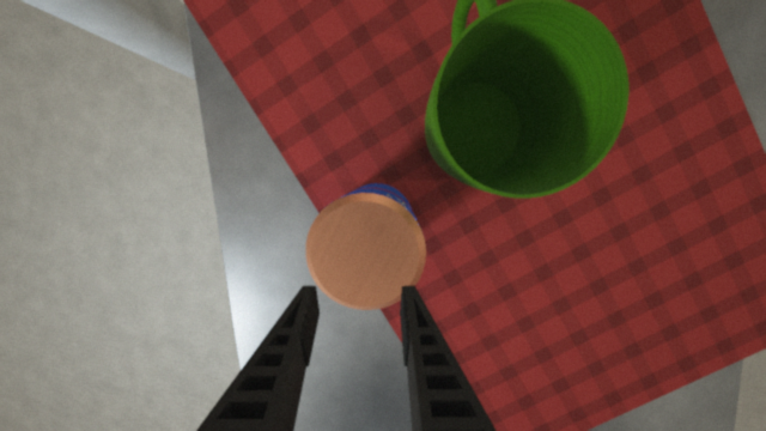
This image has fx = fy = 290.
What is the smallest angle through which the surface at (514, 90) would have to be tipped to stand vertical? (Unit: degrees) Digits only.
8
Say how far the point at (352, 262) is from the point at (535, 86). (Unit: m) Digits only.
0.186
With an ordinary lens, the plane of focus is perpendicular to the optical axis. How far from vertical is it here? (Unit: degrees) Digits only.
81
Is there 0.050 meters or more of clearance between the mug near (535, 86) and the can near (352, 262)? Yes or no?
No.
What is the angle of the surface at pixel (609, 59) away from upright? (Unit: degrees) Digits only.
0
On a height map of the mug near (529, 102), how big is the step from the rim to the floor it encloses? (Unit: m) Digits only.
0.106
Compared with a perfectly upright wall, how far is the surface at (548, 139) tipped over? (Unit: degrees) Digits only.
5
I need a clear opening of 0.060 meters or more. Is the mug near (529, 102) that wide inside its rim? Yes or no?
Yes.
